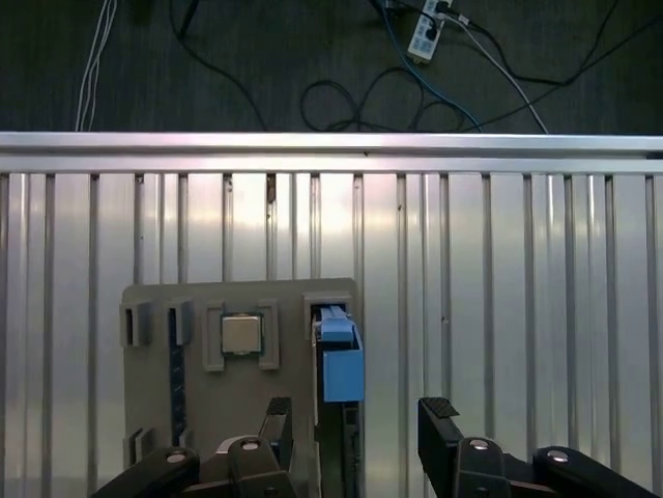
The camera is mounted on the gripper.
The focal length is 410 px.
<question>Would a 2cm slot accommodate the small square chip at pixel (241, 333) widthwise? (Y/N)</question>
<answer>N</answer>
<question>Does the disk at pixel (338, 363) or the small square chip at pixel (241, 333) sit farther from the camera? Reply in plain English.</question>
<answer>Looks like the small square chip.</answer>
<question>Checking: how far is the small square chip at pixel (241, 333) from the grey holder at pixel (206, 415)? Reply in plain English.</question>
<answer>Just about 8.1cm.</answer>
